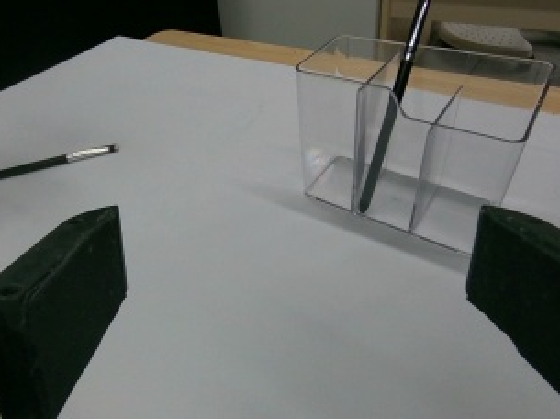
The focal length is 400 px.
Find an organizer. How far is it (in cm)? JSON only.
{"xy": [467, 111], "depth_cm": 24.8}
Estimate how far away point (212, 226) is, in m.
0.29
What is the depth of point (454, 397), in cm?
18.6
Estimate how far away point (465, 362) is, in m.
0.20
